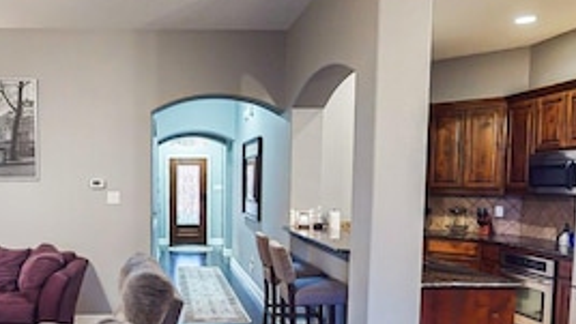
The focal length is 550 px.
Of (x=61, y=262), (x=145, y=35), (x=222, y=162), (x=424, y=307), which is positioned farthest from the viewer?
(x=222, y=162)

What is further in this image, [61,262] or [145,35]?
[145,35]

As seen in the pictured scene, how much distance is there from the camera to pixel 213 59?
540 cm

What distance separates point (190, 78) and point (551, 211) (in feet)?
12.1

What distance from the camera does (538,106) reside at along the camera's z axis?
18.8 feet

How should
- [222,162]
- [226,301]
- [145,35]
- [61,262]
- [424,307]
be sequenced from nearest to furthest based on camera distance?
[424,307], [61,262], [145,35], [226,301], [222,162]

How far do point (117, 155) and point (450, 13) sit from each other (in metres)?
3.21

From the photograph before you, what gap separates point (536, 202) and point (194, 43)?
12.3 ft

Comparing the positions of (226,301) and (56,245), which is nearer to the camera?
(56,245)

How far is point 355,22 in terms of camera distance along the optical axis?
144 inches

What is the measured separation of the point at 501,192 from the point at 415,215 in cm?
313

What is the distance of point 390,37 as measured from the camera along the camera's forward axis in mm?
3285

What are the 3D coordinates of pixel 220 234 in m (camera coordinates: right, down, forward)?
(-1.59, 1.66, 12.10)

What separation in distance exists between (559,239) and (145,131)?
3863 millimetres

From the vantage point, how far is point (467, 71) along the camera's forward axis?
6.80 m

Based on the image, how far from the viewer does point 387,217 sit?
325 centimetres

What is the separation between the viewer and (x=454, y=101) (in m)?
6.57

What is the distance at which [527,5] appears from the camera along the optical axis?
16.6ft

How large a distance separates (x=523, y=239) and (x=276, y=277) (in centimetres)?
298

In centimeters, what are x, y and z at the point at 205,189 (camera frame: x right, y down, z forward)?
(-198, 66, 1248)

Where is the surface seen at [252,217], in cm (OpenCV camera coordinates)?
(-56, 81, 774)

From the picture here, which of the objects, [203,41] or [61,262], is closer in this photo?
[61,262]

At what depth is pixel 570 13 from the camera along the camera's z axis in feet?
17.5
